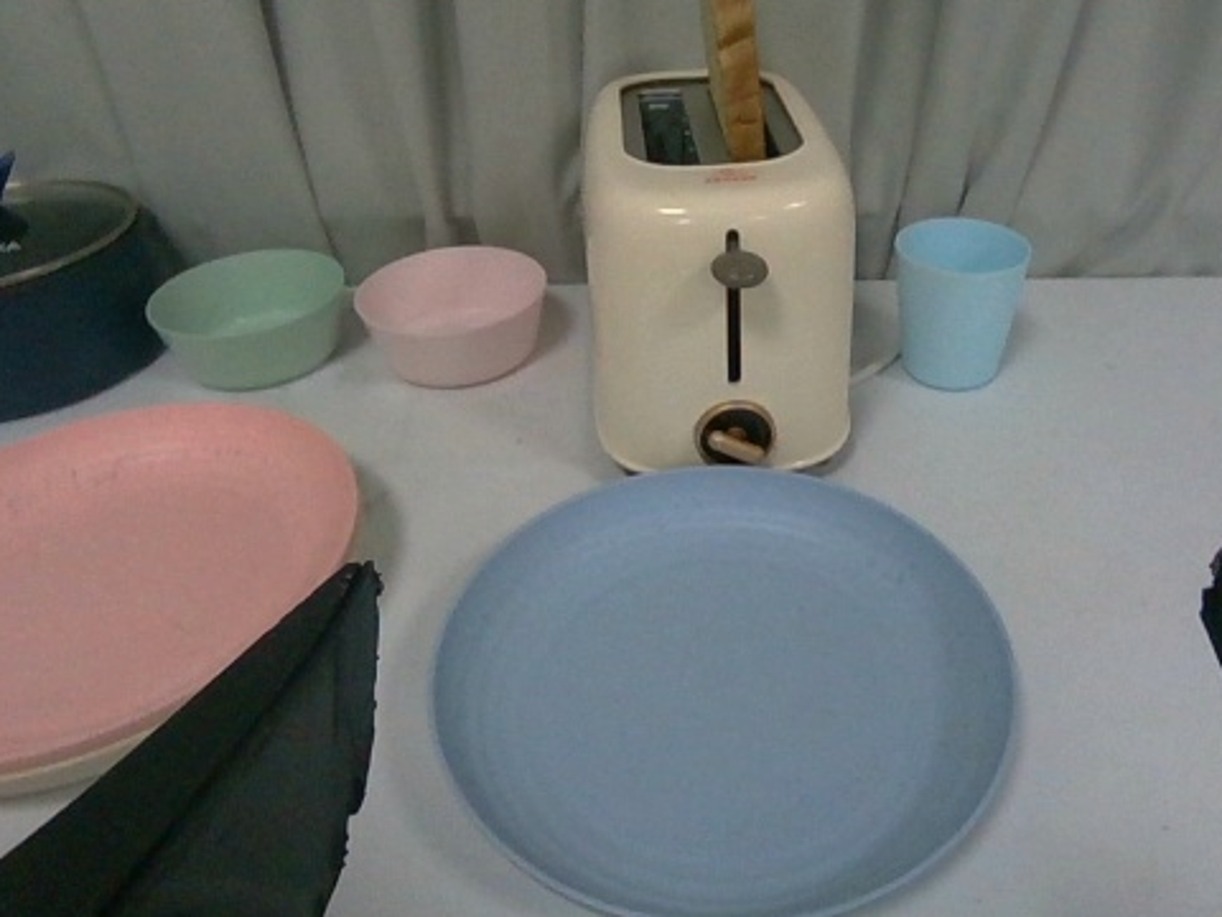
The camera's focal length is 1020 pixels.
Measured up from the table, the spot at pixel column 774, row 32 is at 187 mm.
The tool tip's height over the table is 267 mm.
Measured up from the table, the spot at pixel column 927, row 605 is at 17 mm.
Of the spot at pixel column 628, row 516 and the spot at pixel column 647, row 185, the spot at pixel column 628, row 516 is lower.
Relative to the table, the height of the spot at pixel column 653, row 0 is 205 mm.
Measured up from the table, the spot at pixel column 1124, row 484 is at 0 mm.
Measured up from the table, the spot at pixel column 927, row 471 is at 0 mm.
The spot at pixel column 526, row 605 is 16 mm above the table.
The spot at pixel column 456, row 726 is 21 mm above the table.
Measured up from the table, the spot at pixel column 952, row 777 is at 15 mm.
